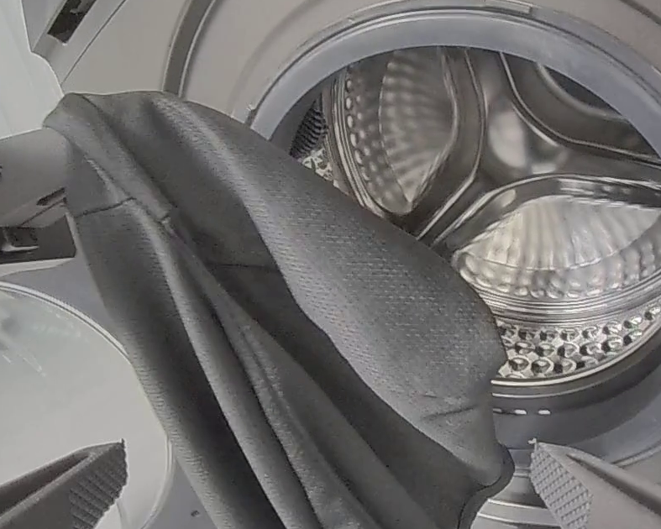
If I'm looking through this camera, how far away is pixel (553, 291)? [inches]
Depth: 21 in.

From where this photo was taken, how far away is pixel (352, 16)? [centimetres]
I'd estimate 20 cm.

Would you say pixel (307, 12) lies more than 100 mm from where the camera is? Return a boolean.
true

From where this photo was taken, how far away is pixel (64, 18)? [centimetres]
About 29 cm from the camera.

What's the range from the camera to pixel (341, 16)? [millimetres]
200 mm, roughly.

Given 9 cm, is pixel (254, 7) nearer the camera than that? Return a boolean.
false

